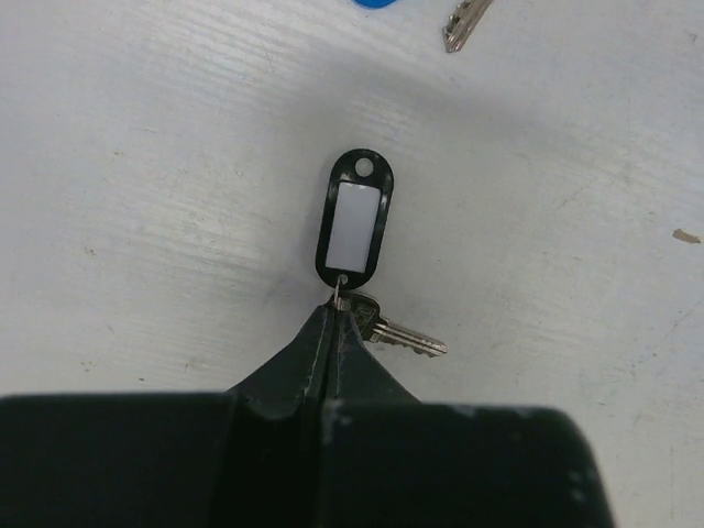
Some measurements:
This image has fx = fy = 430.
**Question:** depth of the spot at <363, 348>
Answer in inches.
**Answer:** I'd say 4.2 in.

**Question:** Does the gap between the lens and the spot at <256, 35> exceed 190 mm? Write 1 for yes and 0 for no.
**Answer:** 0

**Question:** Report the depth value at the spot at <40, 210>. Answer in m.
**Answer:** The spot at <40, 210> sits about 0.143 m away.

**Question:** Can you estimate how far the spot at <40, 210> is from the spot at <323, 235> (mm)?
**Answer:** Around 95 mm, point to point.

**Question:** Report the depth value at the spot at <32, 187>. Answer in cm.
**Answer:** Approximately 14.0 cm.

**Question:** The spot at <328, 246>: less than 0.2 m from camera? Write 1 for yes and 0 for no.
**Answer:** 1

